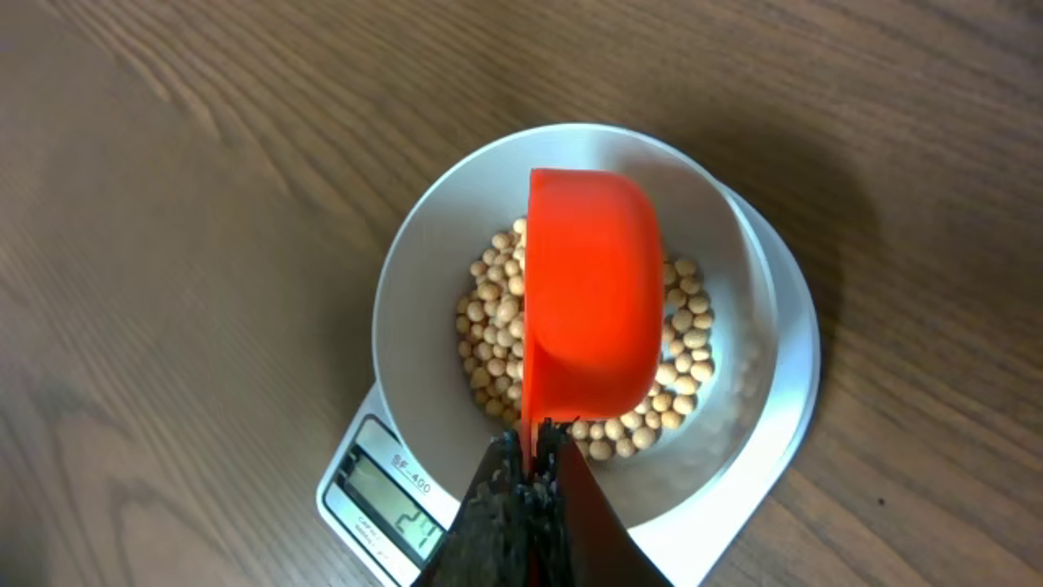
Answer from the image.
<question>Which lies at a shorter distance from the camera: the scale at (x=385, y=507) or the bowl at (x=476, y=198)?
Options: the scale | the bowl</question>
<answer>the bowl</answer>
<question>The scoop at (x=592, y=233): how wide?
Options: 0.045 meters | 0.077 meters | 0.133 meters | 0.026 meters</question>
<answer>0.026 meters</answer>
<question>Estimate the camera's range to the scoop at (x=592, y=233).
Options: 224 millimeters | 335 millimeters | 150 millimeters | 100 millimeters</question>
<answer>100 millimeters</answer>
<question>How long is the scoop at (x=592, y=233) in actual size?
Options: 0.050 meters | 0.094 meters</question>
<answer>0.050 meters</answer>
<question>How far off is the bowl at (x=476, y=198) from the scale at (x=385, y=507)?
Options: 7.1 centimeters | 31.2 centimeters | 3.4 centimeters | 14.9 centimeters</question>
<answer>14.9 centimeters</answer>
